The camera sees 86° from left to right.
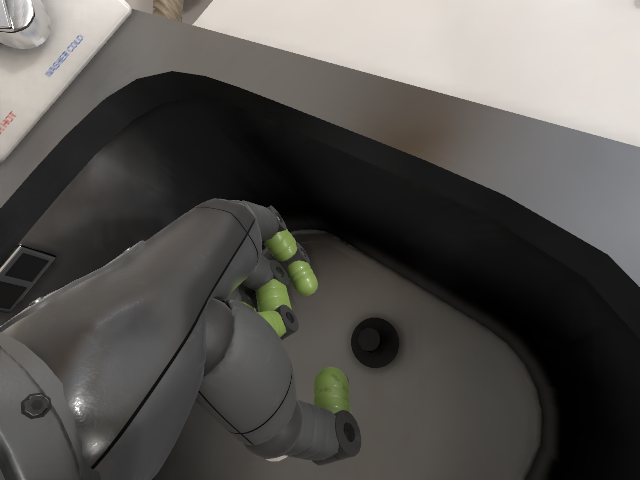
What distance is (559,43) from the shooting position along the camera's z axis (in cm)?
18.9

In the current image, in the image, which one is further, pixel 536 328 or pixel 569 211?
pixel 536 328

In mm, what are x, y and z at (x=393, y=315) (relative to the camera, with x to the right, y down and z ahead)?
(87, 89, 408)

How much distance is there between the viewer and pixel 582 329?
0.166 metres

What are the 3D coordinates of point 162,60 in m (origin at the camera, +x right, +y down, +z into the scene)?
(-0.114, -0.130, 0.251)

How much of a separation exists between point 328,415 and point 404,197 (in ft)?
0.385

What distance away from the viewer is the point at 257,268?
6.73 inches

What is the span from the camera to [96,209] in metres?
0.309

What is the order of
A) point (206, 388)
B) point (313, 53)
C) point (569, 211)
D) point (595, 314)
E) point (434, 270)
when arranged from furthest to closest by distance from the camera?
point (434, 270) > point (313, 53) > point (595, 314) > point (569, 211) > point (206, 388)

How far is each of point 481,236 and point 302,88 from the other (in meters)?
0.121

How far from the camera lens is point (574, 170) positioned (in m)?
0.119

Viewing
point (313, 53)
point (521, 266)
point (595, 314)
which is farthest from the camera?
point (313, 53)

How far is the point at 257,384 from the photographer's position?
0.098m

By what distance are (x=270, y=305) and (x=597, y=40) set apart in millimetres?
219

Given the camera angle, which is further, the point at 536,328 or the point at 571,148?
the point at 536,328

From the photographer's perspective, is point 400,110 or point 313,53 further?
point 313,53

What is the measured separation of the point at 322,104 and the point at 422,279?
24.3cm

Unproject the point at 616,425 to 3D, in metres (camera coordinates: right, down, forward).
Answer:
(0.139, 0.087, 0.162)

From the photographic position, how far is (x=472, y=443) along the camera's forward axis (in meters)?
0.335

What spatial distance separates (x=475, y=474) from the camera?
1.067 ft

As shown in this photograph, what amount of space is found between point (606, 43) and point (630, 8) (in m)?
0.025

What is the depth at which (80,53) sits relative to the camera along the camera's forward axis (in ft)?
0.950

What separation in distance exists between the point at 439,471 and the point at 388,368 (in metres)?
0.104
